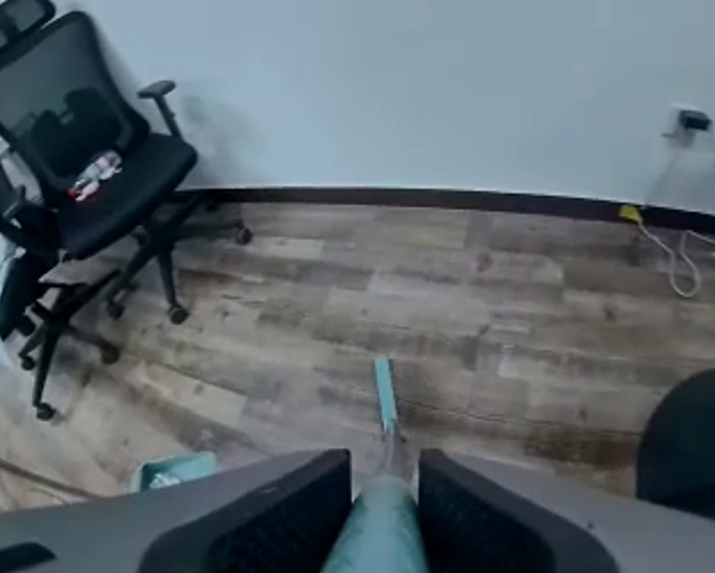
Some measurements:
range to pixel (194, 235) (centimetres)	132
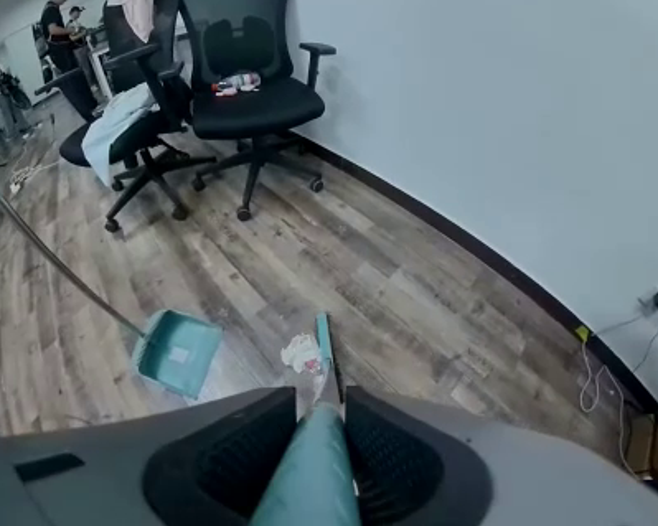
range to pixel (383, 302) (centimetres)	88
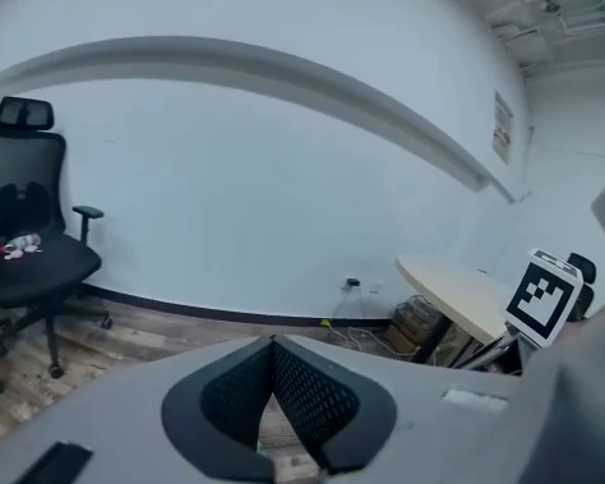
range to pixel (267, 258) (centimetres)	108
